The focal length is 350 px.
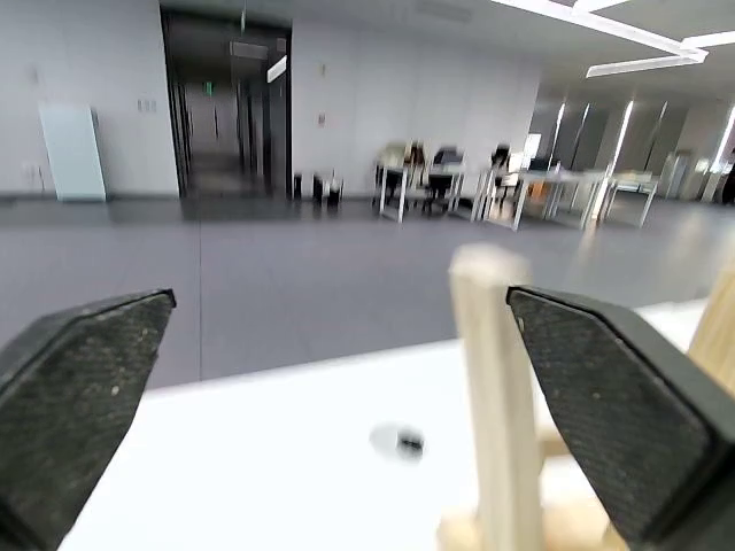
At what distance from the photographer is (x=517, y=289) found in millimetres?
96

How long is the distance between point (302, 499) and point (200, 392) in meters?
0.187

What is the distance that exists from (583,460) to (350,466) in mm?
295

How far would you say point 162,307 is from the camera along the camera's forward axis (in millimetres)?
92

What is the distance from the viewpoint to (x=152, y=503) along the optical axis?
280 mm

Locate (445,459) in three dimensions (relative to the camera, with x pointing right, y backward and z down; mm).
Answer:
(79, -343, 166)

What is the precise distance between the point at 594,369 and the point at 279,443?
0.337m

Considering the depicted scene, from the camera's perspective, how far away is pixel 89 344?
6.7 centimetres

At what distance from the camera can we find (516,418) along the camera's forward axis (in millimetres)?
171

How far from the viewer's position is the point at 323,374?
1.481 feet

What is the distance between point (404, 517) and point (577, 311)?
0.281 meters

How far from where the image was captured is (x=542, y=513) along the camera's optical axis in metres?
0.193

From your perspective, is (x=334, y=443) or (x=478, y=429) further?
(x=334, y=443)

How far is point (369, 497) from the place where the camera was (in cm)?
30.0

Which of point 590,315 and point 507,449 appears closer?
point 590,315

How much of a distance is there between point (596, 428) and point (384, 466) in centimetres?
30.1

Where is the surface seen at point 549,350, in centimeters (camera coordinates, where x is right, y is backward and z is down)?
(4.3, -8.1, 1.4)

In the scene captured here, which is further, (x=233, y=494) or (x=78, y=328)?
(x=233, y=494)

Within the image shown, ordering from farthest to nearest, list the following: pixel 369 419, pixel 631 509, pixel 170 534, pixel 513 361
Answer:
pixel 369 419 → pixel 170 534 → pixel 513 361 → pixel 631 509

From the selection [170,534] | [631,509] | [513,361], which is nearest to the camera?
[631,509]

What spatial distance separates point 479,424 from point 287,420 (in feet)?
0.807

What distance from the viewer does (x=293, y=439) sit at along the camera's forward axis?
35.3cm

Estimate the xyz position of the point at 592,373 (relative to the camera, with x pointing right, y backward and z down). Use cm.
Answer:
(4.4, -6.7, 1.6)
